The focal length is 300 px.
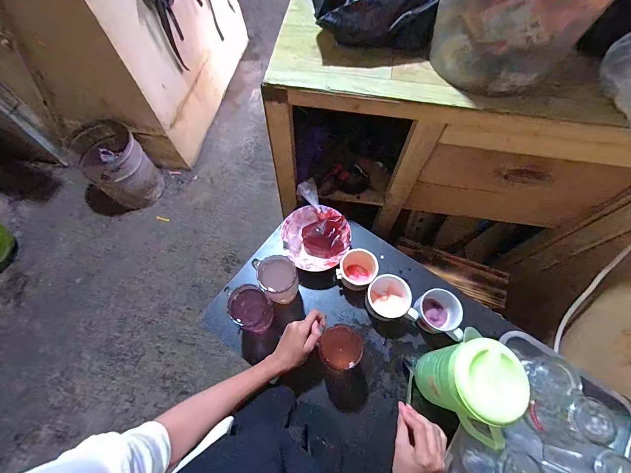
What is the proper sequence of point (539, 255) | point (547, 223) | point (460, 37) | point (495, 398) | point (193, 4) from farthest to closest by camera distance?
1. point (193, 4)
2. point (539, 255)
3. point (547, 223)
4. point (460, 37)
5. point (495, 398)

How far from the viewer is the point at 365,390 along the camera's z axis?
599mm

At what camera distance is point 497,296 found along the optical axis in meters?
0.772

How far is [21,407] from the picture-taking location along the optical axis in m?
1.178

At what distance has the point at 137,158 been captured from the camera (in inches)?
54.83

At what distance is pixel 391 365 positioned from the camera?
61.4cm

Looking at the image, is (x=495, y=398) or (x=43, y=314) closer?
(x=495, y=398)

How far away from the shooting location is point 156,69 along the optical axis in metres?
1.375

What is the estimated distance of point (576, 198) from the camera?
0.682m

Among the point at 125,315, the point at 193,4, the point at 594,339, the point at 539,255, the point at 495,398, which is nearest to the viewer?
the point at 495,398

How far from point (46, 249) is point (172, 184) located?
626 millimetres

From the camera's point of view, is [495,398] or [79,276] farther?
[79,276]

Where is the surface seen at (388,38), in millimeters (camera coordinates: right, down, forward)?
(126, -343, 527)

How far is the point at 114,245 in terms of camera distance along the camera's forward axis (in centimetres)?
148.3

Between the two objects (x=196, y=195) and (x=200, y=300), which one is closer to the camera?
(x=200, y=300)

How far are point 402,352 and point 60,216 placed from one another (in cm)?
166.9

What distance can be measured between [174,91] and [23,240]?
975 mm

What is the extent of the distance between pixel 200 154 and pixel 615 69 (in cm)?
172.1

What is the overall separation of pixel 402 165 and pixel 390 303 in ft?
0.971

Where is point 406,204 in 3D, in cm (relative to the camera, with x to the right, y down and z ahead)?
(23.8, -8.5, 80.0)

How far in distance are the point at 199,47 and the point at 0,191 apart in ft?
4.055

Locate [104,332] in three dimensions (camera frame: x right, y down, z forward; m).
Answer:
(-0.885, 0.403, 1.274)

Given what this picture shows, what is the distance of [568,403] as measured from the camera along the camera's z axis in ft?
1.592
